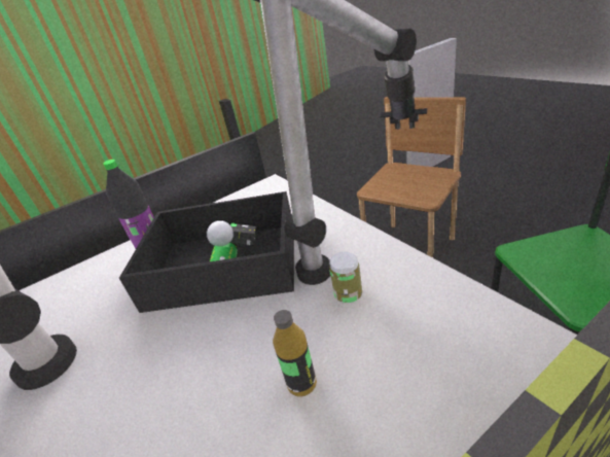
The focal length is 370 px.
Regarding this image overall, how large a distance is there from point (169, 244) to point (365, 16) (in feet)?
2.694

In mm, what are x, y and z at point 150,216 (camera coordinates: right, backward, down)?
(-453, -1084, -34)

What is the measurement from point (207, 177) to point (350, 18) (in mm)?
883

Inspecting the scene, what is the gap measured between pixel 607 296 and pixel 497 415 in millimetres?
901

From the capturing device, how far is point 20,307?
2.387 ft

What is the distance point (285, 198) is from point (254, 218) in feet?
0.443

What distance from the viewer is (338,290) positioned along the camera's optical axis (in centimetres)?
83.1

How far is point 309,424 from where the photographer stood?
0.636 m

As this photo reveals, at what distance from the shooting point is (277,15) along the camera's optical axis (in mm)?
629

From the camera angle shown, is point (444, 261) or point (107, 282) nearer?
point (107, 282)

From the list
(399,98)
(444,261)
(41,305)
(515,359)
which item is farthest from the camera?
(444,261)

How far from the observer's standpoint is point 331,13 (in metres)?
0.702

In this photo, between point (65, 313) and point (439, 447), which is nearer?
point (439, 447)

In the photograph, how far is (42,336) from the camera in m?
0.795

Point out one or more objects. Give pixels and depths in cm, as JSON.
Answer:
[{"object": "bottle", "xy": [293, 355], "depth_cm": 61.6}, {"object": "box", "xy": [243, 234], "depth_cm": 100.7}, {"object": "jar", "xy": [346, 277], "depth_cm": 80.1}]

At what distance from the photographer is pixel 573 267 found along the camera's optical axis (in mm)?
1335

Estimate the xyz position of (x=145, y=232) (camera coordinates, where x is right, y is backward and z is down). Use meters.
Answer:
(-0.445, -1.032, 0.010)

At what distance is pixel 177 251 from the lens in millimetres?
1138
